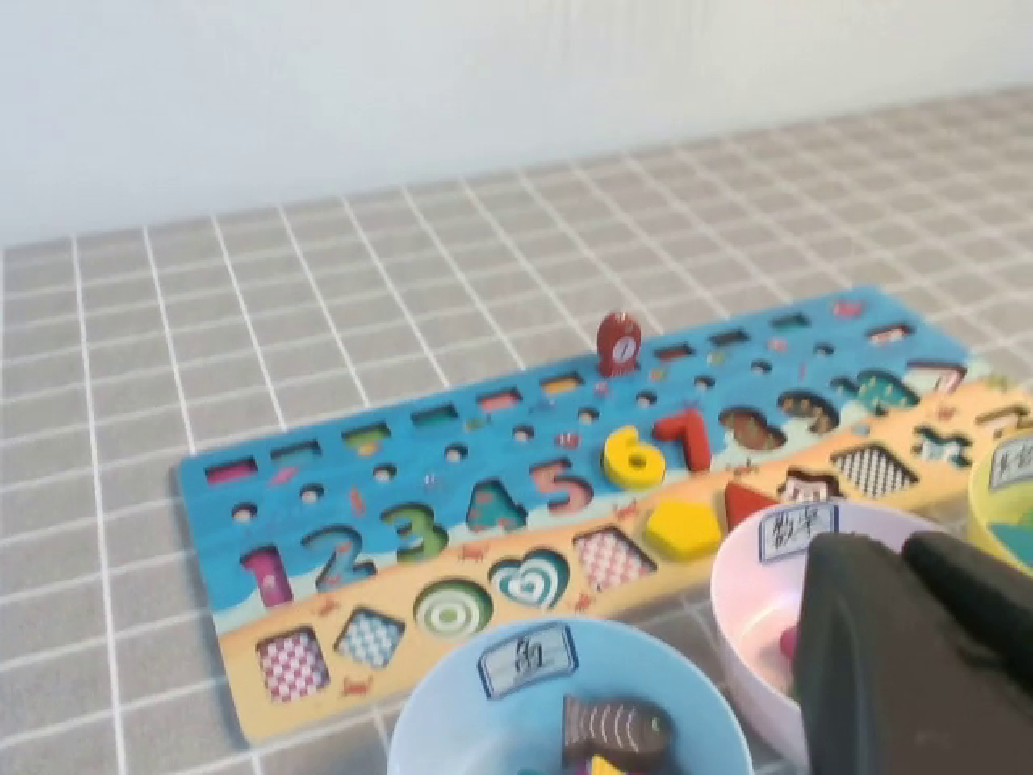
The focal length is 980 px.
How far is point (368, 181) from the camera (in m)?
0.756
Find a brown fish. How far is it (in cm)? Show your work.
Pixel: (625, 733)
Opposite edges: (564, 732), (670, 737)
Apparent size = √((670 − 564)² + (737 − 732)²) = 106 px
Real size ≈ 3.8 cm
Depth = focal length × real size ÷ apparent size = 980 × 3.8 ÷ 106 = 35.1 cm
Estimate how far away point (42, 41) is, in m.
0.621
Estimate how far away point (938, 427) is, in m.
0.529
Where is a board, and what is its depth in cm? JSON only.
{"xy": [375, 536], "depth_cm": 46.2}
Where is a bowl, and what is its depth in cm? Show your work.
Pixel: (481, 714)
Opposite edges: (412, 695), (722, 695)
Apparent size = 722 − 412 = 310 px
Real size ≈ 10.8 cm
Depth = focal length × real size ÷ apparent size = 980 × 10.8 ÷ 310 = 34.1 cm
